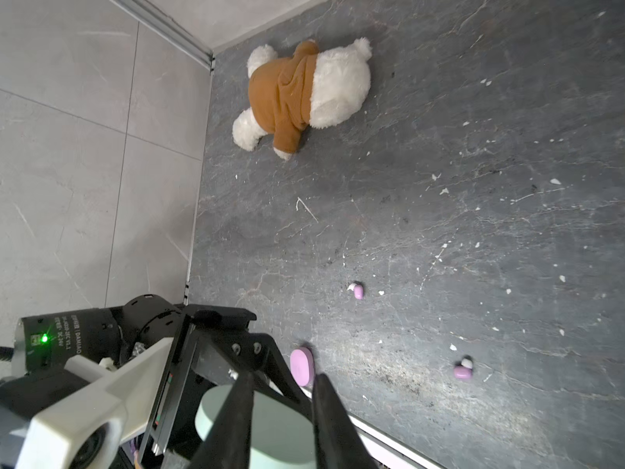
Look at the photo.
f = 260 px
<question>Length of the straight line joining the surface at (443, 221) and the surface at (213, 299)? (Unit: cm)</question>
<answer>Estimated: 54.0 cm.</answer>
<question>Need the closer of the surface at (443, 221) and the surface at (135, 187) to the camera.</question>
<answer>Pretty sure it's the surface at (443, 221).</answer>
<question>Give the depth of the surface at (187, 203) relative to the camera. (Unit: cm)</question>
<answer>Looks like 77.3 cm.</answer>
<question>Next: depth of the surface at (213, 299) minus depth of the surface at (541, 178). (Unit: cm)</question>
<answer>The gap is 30.2 cm.</answer>
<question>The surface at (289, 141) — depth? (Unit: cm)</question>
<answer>49.2 cm, roughly.</answer>
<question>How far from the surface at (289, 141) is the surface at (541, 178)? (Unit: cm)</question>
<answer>Around 36.3 cm.</answer>
